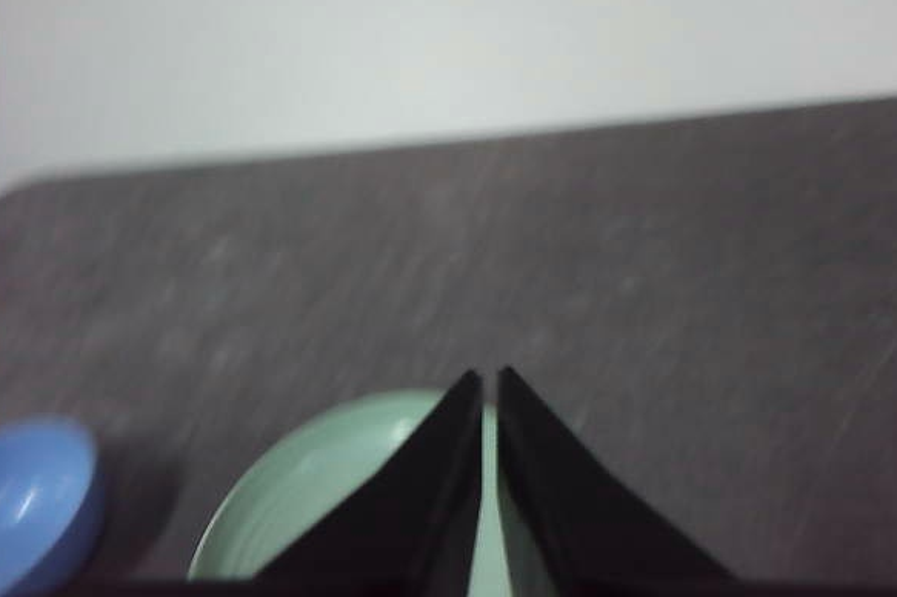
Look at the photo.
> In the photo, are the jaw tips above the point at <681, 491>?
yes
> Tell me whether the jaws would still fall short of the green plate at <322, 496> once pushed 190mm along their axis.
yes
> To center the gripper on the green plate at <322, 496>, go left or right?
left
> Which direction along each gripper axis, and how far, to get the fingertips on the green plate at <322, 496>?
left: 101mm, then down: 237mm, then forward: 233mm
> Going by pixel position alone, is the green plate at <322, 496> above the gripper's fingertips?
no
